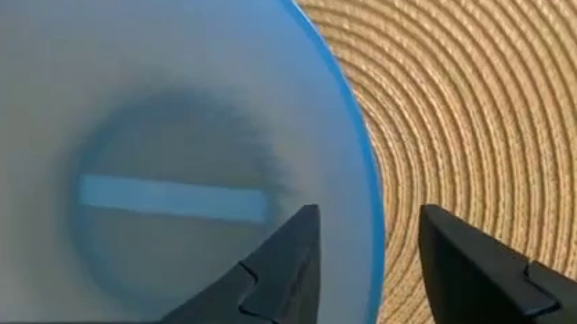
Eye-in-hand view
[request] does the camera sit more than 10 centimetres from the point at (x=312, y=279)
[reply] nope
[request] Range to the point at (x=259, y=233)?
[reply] around 17.6 centimetres
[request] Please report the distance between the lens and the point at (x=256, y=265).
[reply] around 7.5 centimetres
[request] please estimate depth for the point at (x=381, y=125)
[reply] around 16.7 centimetres
